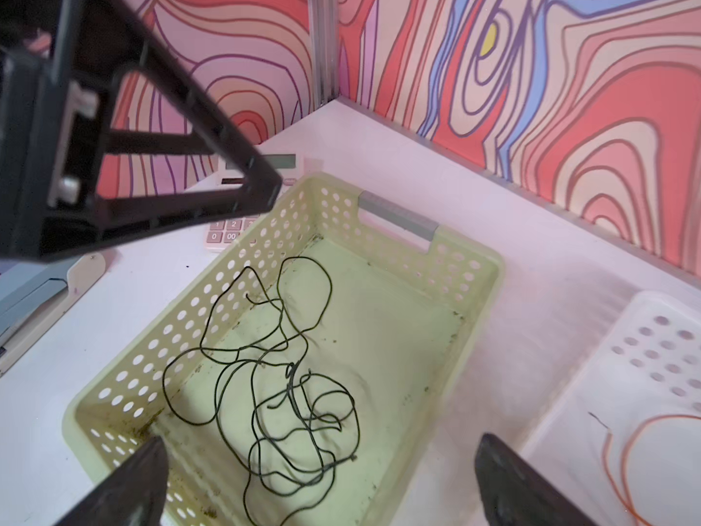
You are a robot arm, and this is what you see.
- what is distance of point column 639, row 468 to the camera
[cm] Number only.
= 27.3
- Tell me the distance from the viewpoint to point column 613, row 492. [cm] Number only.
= 26.3
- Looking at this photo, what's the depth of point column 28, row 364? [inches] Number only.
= 11.9
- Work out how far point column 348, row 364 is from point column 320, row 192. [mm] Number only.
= 171
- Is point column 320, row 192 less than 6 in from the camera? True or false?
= false
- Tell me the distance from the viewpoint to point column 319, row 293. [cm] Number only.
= 35.5
